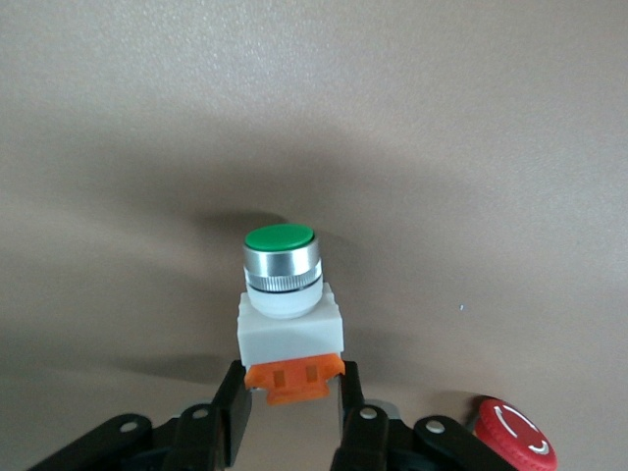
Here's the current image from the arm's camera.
The range from the camera to the surface at <349, 164> is 147 mm.
The camera sees the surface at <610, 293> at a depth of 191 mm.
The segment joining the green-capped white-and-silver button seen at <285, 294> and the surface at <525, 82> has a length of 125 mm.
Depth-wise, of the green-capped white-and-silver button seen at <285, 294> and the surface at <275, 437>, the nearer is the green-capped white-and-silver button seen at <285, 294>.
Between the surface at <275, 437> and the surface at <592, 109>, the distance is 204 mm.
The actual distance between the surface at <610, 293> and the surface at <333, 382> is close to 148 mm.
The surface at <592, 109> sits 157 mm from the camera.
